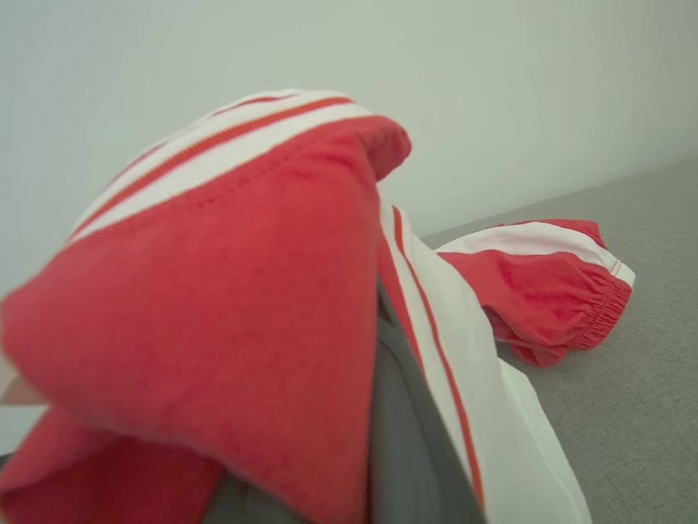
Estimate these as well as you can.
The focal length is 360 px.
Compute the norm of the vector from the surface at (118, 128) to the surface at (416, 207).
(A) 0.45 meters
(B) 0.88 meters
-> A
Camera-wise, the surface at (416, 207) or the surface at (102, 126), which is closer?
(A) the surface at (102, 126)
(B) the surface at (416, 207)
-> A
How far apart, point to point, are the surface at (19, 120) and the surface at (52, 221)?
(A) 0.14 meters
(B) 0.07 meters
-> A
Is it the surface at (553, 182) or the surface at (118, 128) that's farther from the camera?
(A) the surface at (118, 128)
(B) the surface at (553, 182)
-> B
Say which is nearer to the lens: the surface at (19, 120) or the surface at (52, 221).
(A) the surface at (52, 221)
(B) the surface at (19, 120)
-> B
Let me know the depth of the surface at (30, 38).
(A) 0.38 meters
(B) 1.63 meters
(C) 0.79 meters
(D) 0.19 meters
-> A
